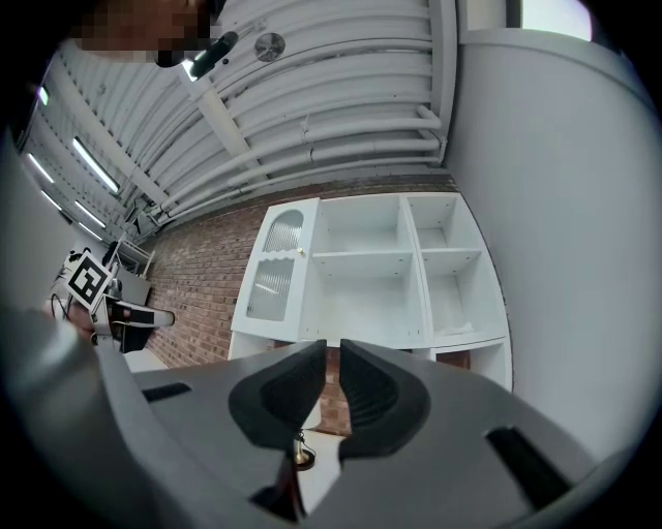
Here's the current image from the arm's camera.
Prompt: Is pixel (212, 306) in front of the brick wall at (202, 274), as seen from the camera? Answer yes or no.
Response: yes

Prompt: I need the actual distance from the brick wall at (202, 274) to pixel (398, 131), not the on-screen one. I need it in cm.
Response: roughly 221.0 centimeters

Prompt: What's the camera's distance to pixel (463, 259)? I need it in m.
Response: Around 0.540 meters.

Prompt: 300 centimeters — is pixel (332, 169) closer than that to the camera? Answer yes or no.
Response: yes

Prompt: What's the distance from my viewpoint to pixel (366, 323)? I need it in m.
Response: Its depth is about 0.682 meters.

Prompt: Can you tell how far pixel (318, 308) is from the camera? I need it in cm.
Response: About 66.0 centimeters.

